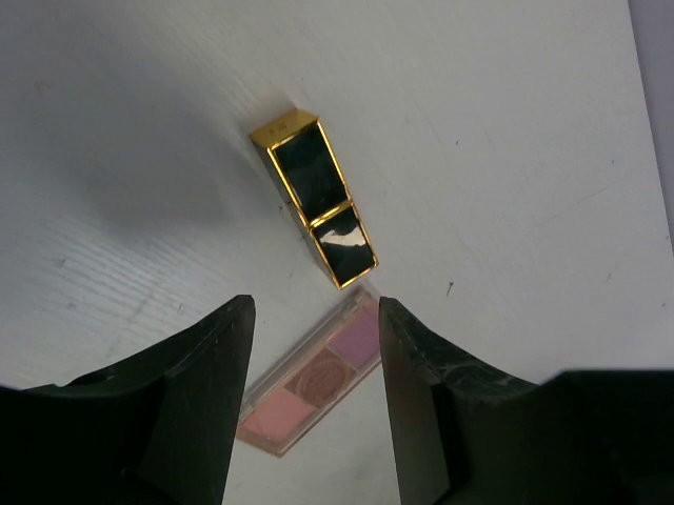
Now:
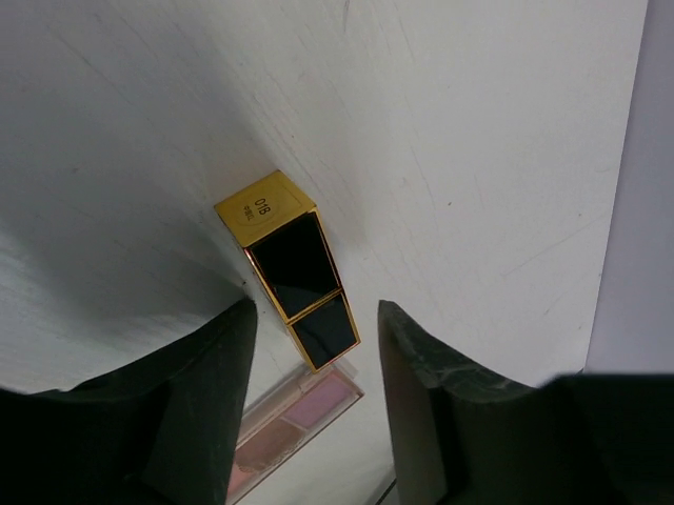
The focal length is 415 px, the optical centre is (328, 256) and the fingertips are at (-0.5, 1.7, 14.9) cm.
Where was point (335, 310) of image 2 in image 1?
[350, 223]
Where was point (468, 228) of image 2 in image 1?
[483, 169]
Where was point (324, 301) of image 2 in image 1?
[338, 210]
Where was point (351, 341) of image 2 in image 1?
[369, 261]
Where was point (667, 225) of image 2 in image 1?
out of view
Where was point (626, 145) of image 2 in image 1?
[645, 86]
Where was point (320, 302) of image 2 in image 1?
[335, 211]
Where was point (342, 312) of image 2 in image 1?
[357, 227]
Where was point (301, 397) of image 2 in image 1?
[344, 325]
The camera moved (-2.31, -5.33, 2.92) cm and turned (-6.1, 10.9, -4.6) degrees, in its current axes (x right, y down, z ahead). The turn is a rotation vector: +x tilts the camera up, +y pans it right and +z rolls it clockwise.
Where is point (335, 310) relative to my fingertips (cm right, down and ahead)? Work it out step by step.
Match in image 1: (350, 223)
Lens distortion: small
With the camera's turn undone = (350, 223) rotated by (6.1, -10.9, 4.6) degrees = (275, 176)
Parallax in y = 176 - 310 = -134 px
Pixels from centre = 176 - 256 = -80 px
Depth = (focal length * move down - pixels from centre * move ahead) / parallax = (415 * (-5.33) - (-80) * 2.92) / (-134) = (-2211.95 - (-233.6)) / (-134) = -1978.35 / (-134) = 14.8 cm
Right of the camera = (x - centre x) * depth / focal length = (335 - 328) * 14.8 / 415 = 0.2 cm
Down from the camera = (y - centre y) * depth / focal length = (310 - 256) * 14.8 / 415 = 1.9 cm
From the fingertips = (right, down, depth) - fingertips = (0.2, 1.9, 14.8) - (-0.5, 1.7, 14.9) = (0.7, 0.2, -0.1) cm
Between the fingers? yes
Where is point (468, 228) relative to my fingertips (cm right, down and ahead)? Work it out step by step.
Match in image 1: (483, 169)
Lens distortion: small
With the camera's turn undone = (483, 169) rotated by (6.1, -10.9, 4.6) degrees = (409, 137)
Parallax in y = 137 - 228 = -91 px
Pixels from centre = 137 - 256 = -119 px
Depth = (focal length * move down - pixels from centre * move ahead) / parallax = (415 * (-5.33) - (-119) * 2.92) / (-91) = (-2211.95 - (-347.48)) / (-91) = -1864.47 / (-91) = 20.5 cm
Right of the camera = (x - centre x) * depth / focal length = (468 - 328) * 20.5 / 415 = 6.9 cm
Down from the camera = (y - centre y) * depth / focal length = (228 - 256) * 20.5 / 415 = -1.4 cm
From the fingertips = (right, down, depth) - fingertips = (6.9, -1.4, 20.5) - (-0.5, 1.7, 14.9) = (7.4, -3.1, 5.6) cm
Between the fingers? no
